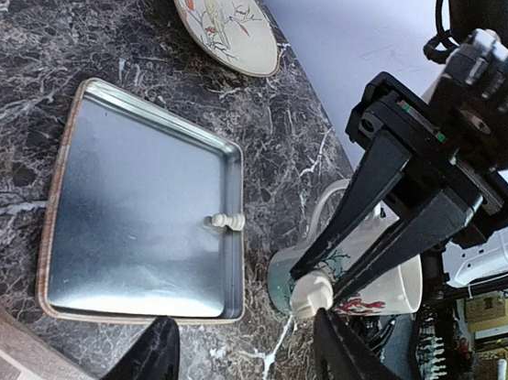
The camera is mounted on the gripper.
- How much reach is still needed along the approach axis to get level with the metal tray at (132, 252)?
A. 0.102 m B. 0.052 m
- A
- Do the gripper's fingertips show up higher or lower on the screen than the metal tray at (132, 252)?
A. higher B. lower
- B
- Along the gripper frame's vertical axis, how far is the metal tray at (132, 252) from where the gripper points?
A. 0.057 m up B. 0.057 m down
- B
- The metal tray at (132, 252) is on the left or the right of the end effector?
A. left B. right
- A
